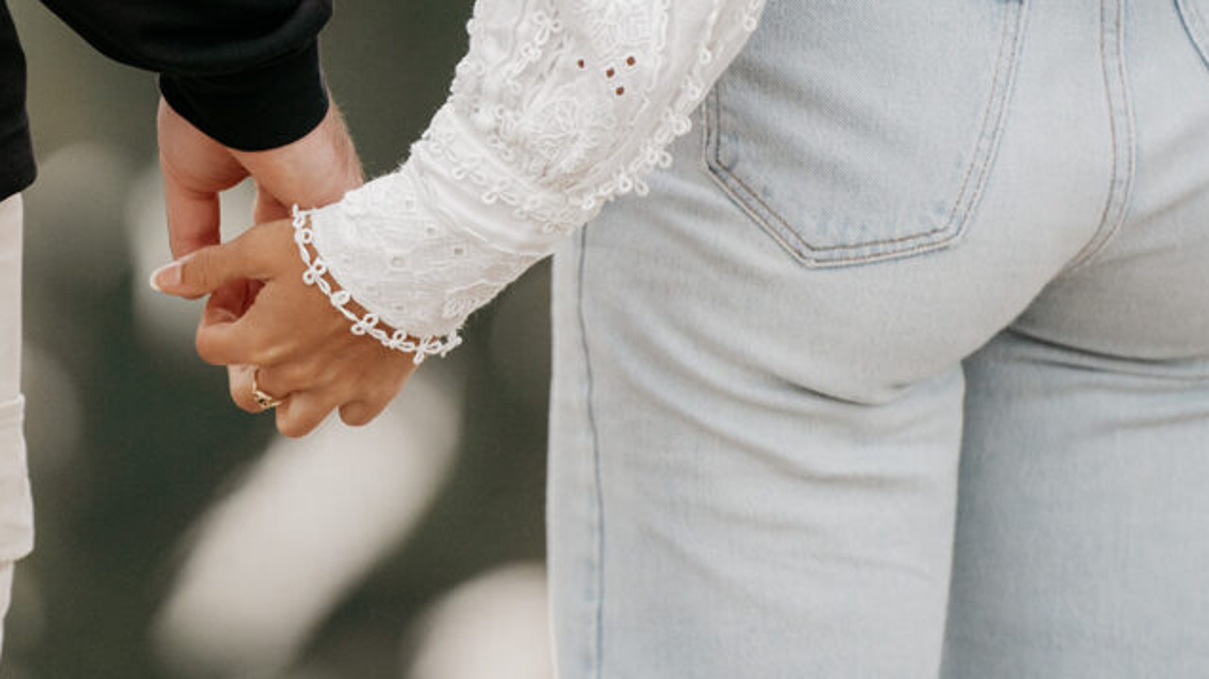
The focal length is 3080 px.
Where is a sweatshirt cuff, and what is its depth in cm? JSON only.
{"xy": [253, 101], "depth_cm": 147.5}
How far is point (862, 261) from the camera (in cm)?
139.7
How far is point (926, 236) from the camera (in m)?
1.389
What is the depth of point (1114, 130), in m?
1.378
